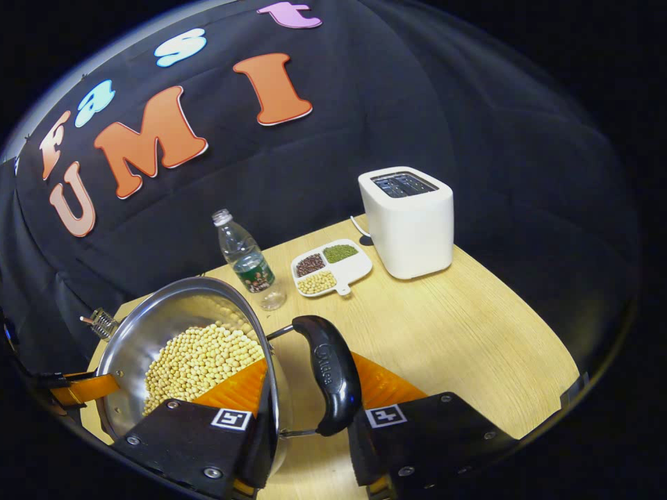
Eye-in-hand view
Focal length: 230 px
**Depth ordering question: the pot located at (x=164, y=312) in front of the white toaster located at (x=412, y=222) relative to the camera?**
Yes

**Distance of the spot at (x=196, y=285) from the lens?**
18.7 cm

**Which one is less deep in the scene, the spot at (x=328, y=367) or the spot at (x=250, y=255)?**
The spot at (x=328, y=367)

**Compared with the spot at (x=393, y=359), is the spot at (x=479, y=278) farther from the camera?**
Yes

